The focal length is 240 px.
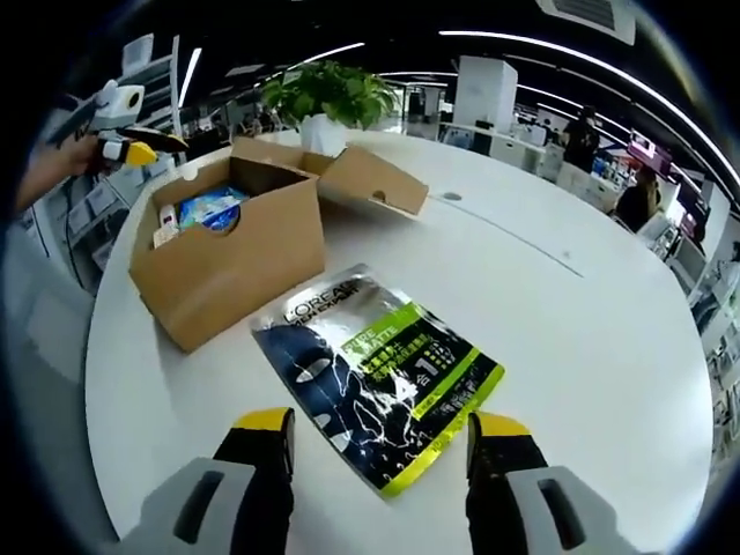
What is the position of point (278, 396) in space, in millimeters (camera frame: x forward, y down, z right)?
(138, 62, -65)

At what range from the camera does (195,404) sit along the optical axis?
0.123 meters

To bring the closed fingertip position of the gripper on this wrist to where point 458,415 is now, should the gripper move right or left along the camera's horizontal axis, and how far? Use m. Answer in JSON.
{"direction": "right", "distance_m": 0.037}

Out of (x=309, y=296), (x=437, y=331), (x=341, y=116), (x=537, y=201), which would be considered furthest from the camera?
(x=341, y=116)

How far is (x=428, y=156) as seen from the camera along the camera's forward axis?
2.057ft

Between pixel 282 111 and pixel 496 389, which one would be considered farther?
pixel 282 111

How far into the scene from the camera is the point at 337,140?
602 mm

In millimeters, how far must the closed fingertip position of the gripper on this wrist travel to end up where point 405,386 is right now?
21

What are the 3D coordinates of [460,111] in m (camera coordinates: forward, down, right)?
(3.939, -4.012, 1.738)

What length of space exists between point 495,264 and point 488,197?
0.236 metres

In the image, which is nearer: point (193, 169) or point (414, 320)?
point (414, 320)

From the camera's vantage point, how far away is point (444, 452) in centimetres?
11.6

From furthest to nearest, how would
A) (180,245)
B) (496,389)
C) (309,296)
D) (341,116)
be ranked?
(341,116) > (309,296) > (496,389) > (180,245)

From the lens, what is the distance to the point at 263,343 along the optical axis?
0.165m

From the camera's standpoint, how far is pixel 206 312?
153mm

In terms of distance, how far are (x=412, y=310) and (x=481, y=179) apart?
0.473 meters

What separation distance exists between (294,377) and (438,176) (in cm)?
49.3

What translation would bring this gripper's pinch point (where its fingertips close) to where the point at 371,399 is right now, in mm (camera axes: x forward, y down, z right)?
(13, 7, -16)

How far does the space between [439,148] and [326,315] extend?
2.805 ft

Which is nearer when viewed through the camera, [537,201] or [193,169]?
[537,201]

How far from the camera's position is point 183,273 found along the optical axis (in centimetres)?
12.5

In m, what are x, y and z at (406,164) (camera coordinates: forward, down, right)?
(0.536, -0.327, 0.065)

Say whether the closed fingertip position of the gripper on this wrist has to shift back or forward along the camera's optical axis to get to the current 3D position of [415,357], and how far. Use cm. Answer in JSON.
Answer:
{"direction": "forward", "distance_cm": 3.6}

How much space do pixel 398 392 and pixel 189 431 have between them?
0.479 feet

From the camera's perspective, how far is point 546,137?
3508mm

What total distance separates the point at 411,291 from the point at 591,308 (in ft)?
0.715

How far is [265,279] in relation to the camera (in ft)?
0.596
